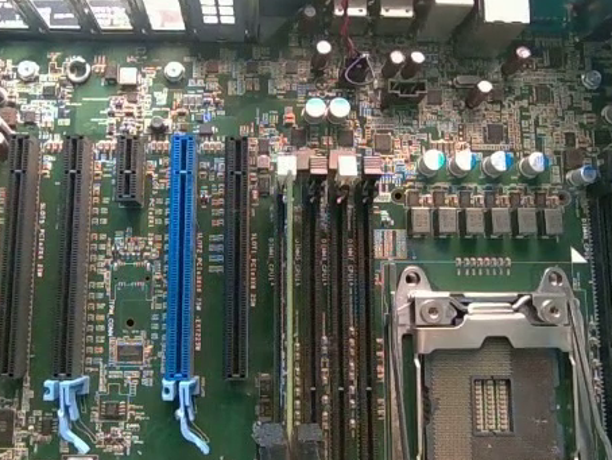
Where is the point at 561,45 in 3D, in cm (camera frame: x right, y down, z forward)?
(10.7, -7.8, 23.2)

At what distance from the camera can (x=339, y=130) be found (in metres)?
0.216

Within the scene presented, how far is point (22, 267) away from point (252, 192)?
0.300 ft

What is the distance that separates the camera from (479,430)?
0.201 m

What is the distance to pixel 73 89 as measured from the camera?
0.679 ft

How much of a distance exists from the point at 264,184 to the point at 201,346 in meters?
0.067

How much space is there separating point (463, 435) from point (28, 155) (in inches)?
7.63

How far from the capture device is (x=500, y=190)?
0.218 m

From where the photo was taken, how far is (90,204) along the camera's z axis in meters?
0.201

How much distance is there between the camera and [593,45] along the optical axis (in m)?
0.233

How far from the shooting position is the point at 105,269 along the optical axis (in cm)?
19.8

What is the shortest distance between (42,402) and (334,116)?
0.154 metres

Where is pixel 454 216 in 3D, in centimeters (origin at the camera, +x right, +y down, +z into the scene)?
(5.7, -0.5, 21.0)

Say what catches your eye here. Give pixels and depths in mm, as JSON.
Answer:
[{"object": "socket", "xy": [494, 398], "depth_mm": 203}]

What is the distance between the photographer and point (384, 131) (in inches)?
8.56
